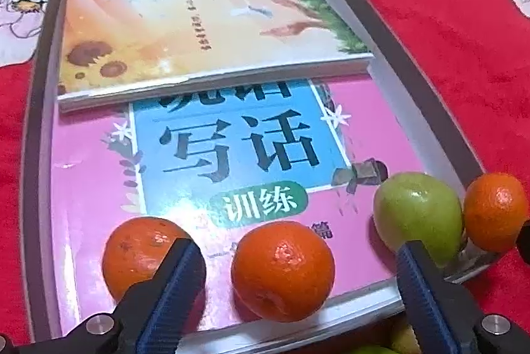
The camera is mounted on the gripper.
**How broad is the orange located at (284, 265)?**
39 mm

**Which object lies further away from the lens, the orange located at (284, 265) or the tray located at (96, 167)?**
the tray

**If I drew a straight line from the tray located at (96, 167) to the orange located at (284, 265), how long would it be?**
111 mm

